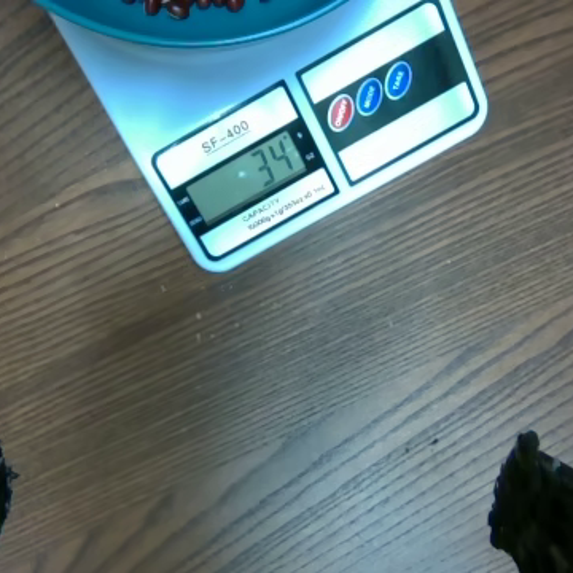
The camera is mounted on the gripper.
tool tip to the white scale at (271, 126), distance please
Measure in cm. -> 16.9
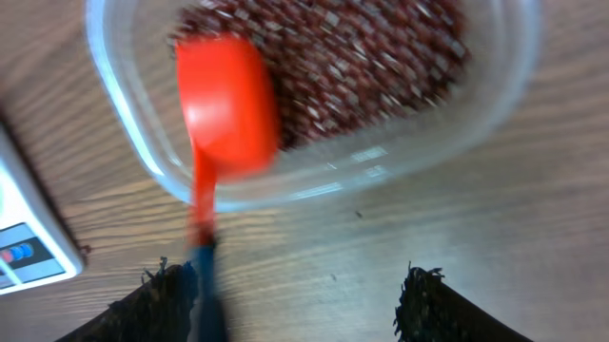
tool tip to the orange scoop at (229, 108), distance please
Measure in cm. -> 7.5
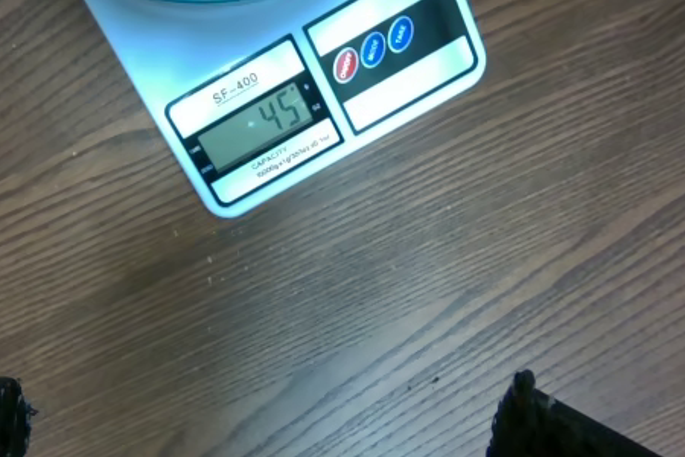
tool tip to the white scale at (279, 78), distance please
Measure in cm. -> 17.1
